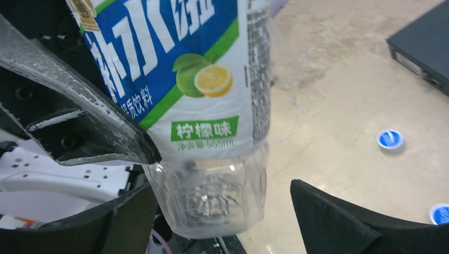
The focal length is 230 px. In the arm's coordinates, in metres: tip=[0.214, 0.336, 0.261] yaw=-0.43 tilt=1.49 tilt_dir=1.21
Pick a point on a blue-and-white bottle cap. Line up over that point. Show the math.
Blue-and-white bottle cap: at (390, 138)
Where the gripper would land: (224, 186)
Gap right in the image ≈ 0.113 m
Gap up in the image ≈ 0.125 m
Image right, in the arm's axes = (cos(yaw), sin(yaw)) = (cos(-0.43), sin(-0.43)) = (0.909, -0.417)
Image up, in the arm's axes = (-sin(yaw), cos(yaw)) = (0.417, 0.909)
Move = gap right · image right + gap up · image up = 0.113 · (0.909, -0.417) + 0.125 · (0.417, 0.909) = (0.155, 0.067) m
Goal = tip + move = (0.214, 0.336) + (0.155, 0.067) = (0.369, 0.403) m
Distance to move = √(0.155² + 0.067²) = 0.169 m
Lined up already (within 0.02 m)? 0.169 ≥ 0.02, so no
